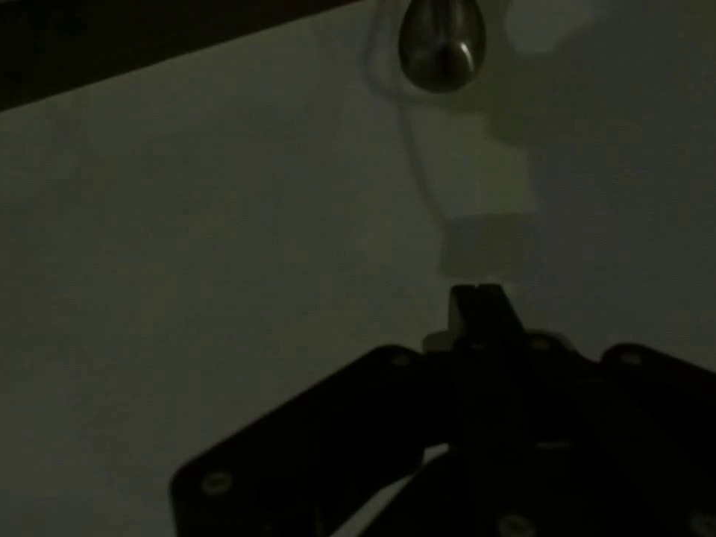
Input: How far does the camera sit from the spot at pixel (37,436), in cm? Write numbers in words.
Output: Thirty-nine centimetres
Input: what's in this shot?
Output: A dim view of a black gripper over a plain pale surface, with a shiny rounded metal piece at the top edge and a dark strip in the top-left corner.
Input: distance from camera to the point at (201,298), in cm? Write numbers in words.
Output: Thirty-six centimetres
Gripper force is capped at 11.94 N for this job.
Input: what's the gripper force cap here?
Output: It's capped at 11.94 N.
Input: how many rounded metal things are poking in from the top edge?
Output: just one
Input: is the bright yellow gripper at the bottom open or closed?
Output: The gripper isn't yellow, it's black, and its tips look closed.
